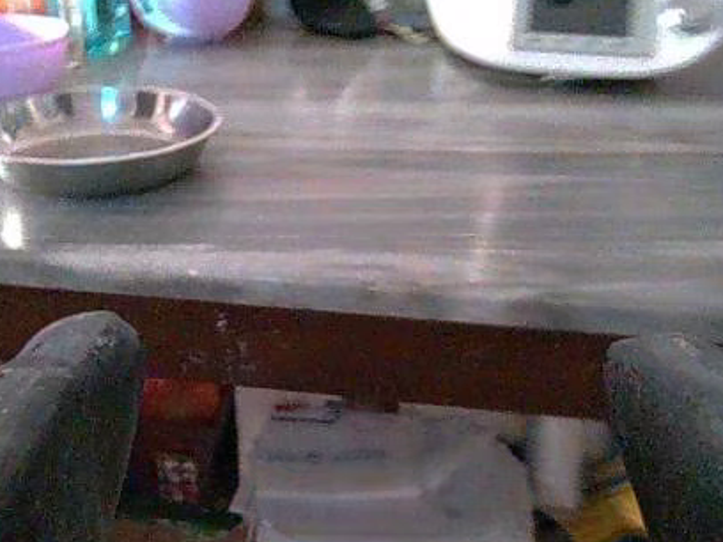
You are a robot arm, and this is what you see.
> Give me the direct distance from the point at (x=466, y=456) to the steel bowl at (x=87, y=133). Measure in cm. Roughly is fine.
Best guess: 61 centimetres.
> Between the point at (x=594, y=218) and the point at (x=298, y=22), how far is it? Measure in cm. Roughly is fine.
approx 56 centimetres
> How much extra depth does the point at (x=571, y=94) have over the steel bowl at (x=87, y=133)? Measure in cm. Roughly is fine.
Looks like 17 centimetres.
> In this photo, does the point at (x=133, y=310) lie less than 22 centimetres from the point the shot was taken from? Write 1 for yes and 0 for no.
0
